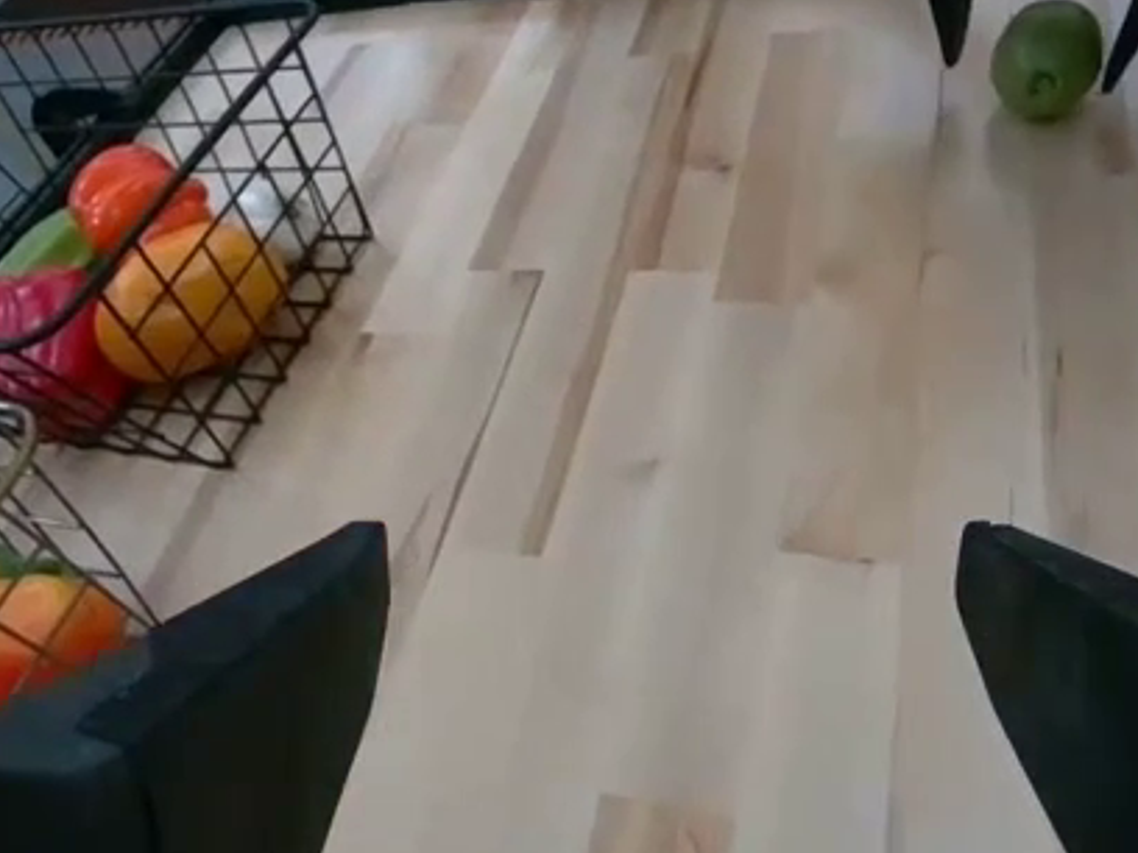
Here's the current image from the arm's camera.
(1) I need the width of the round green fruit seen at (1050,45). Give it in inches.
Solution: 1.8
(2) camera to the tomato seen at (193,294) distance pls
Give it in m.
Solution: 0.416
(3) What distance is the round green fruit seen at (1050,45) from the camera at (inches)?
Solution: 16.0
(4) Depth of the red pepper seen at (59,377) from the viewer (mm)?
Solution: 417
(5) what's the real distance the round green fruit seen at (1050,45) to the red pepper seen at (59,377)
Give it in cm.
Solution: 47.9
